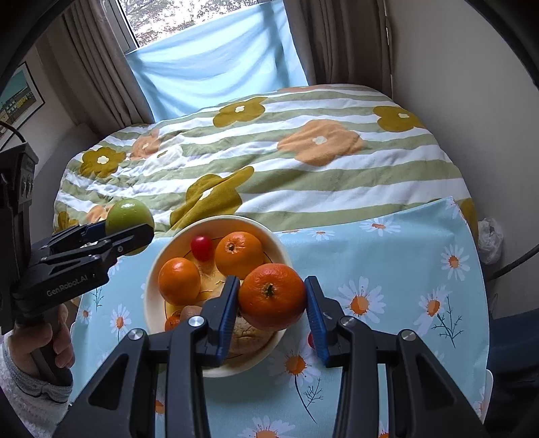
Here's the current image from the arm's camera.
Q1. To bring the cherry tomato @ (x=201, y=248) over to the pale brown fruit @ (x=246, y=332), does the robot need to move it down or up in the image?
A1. down

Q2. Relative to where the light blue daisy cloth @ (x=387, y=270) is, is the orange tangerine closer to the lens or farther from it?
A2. closer

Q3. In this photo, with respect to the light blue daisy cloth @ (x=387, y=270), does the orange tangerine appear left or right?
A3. left

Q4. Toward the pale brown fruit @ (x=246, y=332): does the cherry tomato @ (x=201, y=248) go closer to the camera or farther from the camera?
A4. closer

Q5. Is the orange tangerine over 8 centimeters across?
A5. No

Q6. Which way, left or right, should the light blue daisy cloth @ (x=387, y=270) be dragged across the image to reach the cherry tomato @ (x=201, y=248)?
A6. left

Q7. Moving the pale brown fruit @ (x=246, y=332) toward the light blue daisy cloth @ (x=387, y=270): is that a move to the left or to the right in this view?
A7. right

